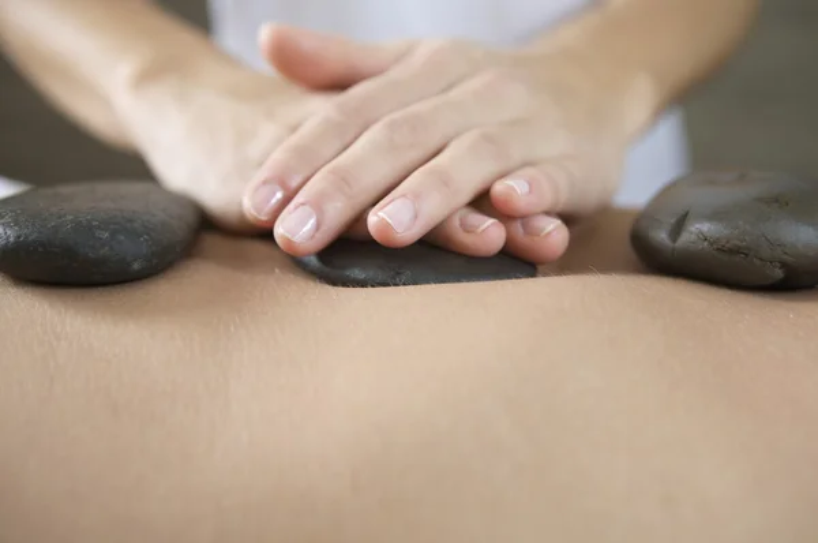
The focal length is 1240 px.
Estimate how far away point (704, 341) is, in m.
0.341
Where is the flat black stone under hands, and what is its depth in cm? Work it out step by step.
Position in the image: (406, 266)
Endpoints: (295, 261), (535, 269)
Size in pixels = √((535 - 295)² + (269 - 261)²) = 240 px
True size ≈ 7.5 cm
Distance = focal length × true size / size in pixels = 1240 × 7.5 / 240 = 38.8 cm
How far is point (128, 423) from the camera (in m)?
0.323
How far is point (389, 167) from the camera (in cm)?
41.9
